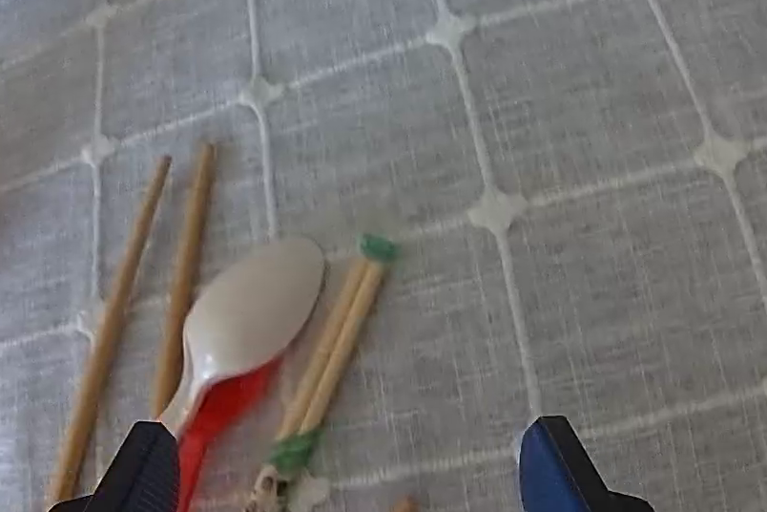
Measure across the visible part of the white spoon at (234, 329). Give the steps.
True size ≈ 3.0 cm
Edges: (203, 290), (263, 364)
Size in pixels = √((263 - 203)² + (364 - 290)²) = 95 px
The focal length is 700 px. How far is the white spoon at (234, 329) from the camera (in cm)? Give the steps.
Distance = focal length · true size / size in pixels = 700 · 3.0 / 95 = 22.1 cm
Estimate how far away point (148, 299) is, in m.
0.24
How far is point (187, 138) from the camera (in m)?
0.26
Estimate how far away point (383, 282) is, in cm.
21.3
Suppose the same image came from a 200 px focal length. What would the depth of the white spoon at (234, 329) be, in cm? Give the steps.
Distance = focal length · true size / size in pixels = 200 · 3.0 / 95 = 6.3 cm
